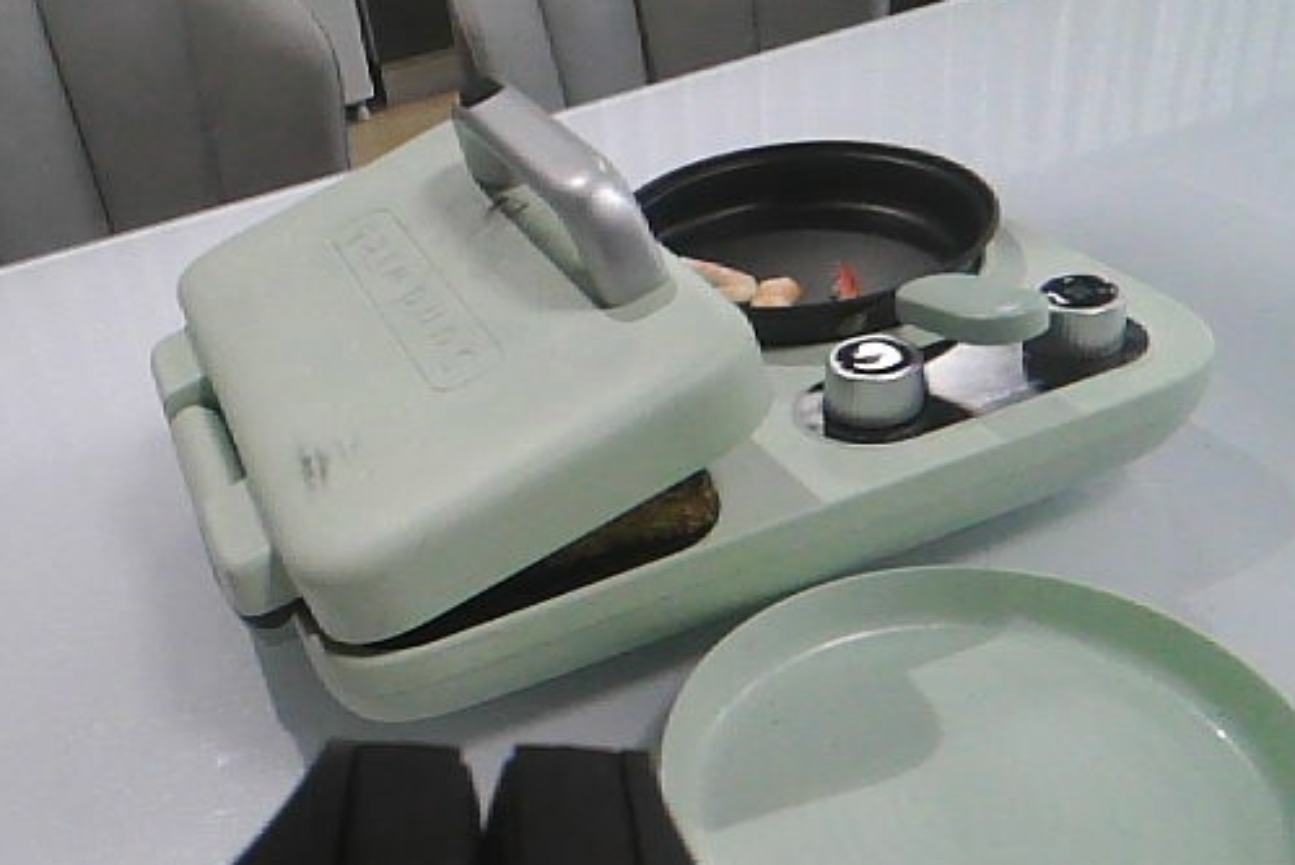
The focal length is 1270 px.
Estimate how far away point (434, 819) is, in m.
0.102
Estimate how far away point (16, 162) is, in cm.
125.0
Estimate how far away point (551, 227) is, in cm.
46.3
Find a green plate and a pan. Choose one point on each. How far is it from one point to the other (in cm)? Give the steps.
Green plate: at (997, 806), depth ~ 38.1 cm
Pan: at (870, 214), depth ~ 59.4 cm
Difference in the image plane ~ 23.4 cm
Depth difference = 59.4 - 38.1 = 21.3 cm
Total distance = sqrt(difference in the image plane**2 + depth difference**2) = sqrt(23.4**2 + 21.3**2) = 31.6 cm
